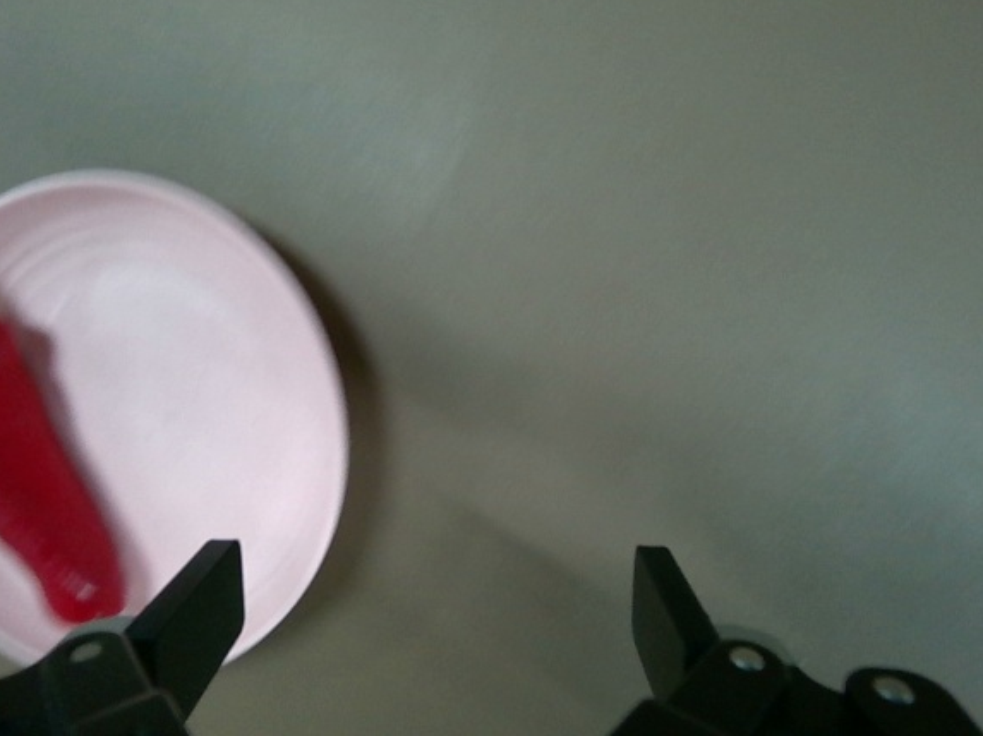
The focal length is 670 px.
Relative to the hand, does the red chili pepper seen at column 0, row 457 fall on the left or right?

Left

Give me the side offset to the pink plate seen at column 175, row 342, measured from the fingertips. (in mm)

114 millimeters to the left

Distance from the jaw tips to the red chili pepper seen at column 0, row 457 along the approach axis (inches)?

3.3 inches

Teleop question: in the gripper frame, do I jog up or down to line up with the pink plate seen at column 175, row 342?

Up

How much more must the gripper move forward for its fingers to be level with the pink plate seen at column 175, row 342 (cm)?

11.0 centimeters

